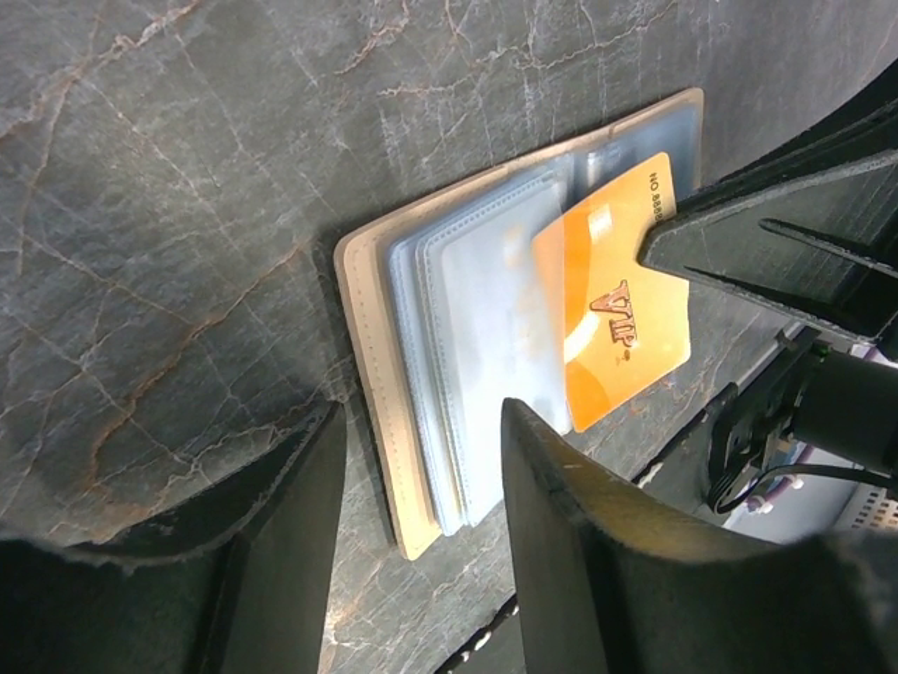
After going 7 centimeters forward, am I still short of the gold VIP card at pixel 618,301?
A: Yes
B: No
B: No
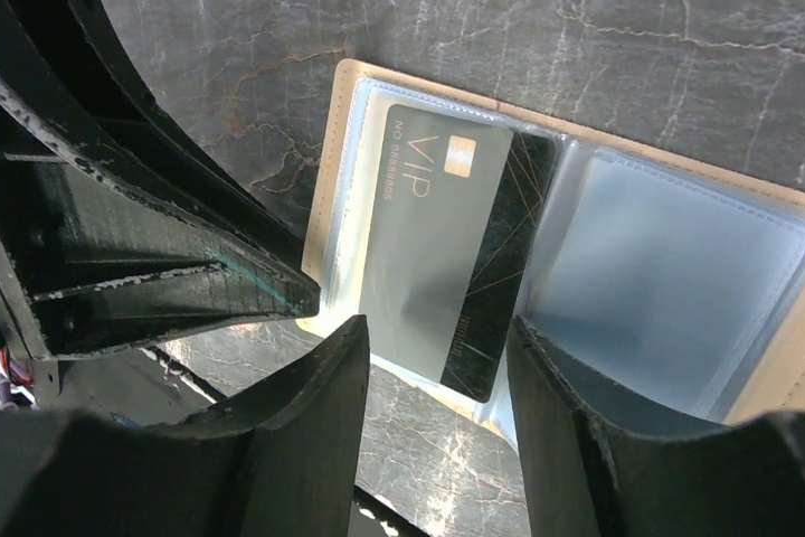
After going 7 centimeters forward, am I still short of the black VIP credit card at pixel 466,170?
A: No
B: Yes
A: No
